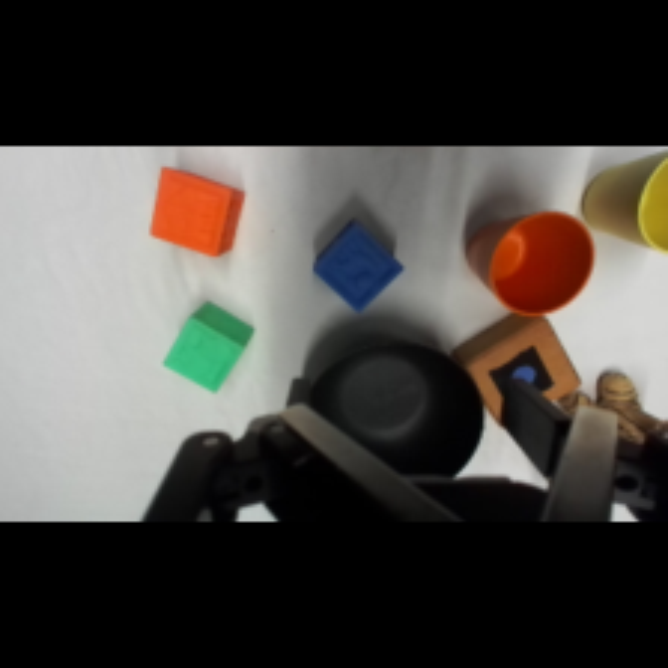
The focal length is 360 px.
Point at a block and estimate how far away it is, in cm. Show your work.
Position in the image: (198, 213)
Endpoints: (184, 247), (207, 179)
Span in the image = √((207 − 184)² + (247 − 179)²) = 72 px
Physical span ≈ 5.6 cm
Depth = focal length × physical span ÷ span in the image = 360 × 5.6 ÷ 72 = 28.0 cm
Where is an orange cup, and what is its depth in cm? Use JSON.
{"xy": [538, 266], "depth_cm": 32.6}
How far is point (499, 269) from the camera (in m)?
0.349
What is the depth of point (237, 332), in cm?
34.3
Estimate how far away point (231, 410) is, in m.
0.402
